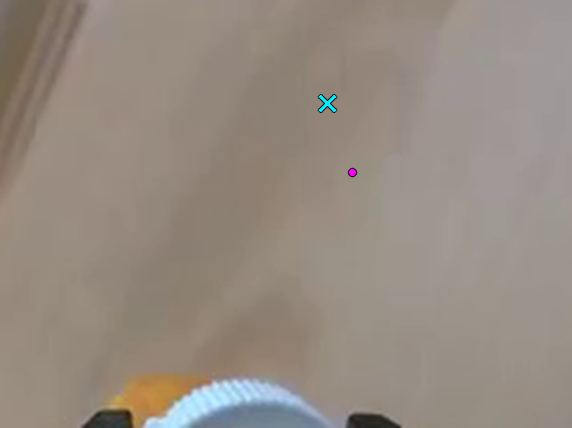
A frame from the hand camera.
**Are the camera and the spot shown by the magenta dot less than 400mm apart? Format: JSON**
{"answer": true}

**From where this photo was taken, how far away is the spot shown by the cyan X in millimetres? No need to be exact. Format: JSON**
{"answer_mm": 201}

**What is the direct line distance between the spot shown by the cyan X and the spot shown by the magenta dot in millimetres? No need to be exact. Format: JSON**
{"answer_mm": 16}

